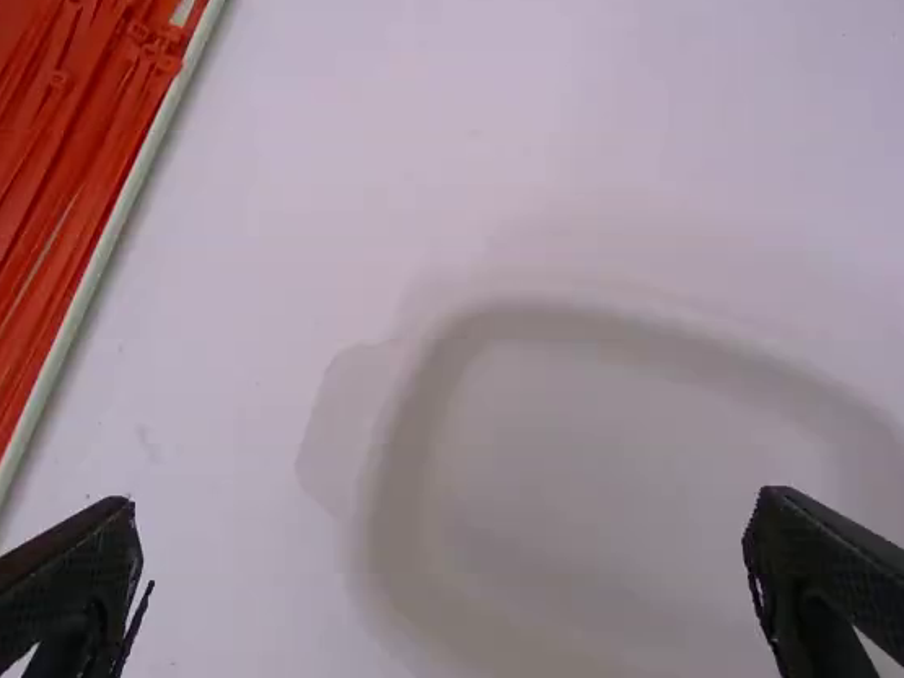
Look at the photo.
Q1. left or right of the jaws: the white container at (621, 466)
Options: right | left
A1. right

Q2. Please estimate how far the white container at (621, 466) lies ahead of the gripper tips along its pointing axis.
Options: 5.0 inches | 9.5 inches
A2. 5.0 inches

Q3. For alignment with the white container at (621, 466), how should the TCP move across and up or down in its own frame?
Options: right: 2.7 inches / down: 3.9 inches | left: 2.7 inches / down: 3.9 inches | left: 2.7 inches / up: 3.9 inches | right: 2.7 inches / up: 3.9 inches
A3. right: 2.7 inches / down: 3.9 inches

